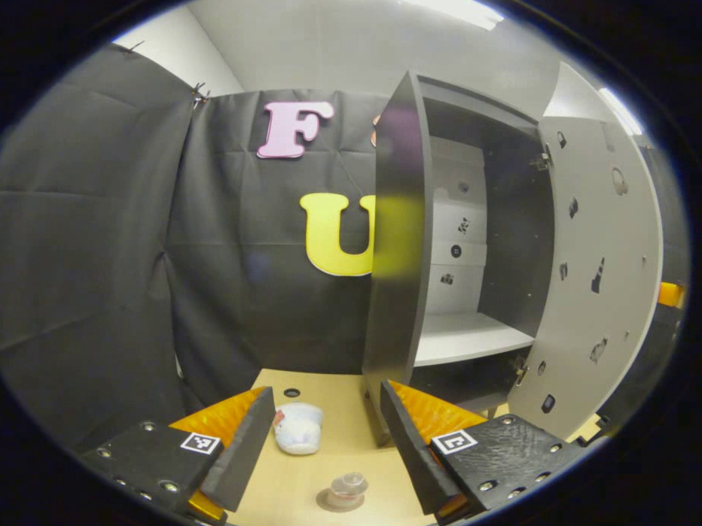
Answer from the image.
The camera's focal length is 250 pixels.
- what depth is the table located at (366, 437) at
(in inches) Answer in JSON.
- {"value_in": 21.2}
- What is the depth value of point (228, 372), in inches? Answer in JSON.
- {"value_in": 33.1}
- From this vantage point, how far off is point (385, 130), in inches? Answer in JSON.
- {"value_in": 22.5}
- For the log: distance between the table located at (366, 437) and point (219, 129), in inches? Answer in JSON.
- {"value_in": 55.9}
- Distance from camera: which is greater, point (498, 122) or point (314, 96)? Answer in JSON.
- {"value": "point (314, 96)"}
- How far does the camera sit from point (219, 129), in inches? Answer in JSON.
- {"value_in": 30.4}
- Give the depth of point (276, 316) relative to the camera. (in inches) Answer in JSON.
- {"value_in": 33.5}
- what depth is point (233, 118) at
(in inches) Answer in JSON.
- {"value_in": 30.8}
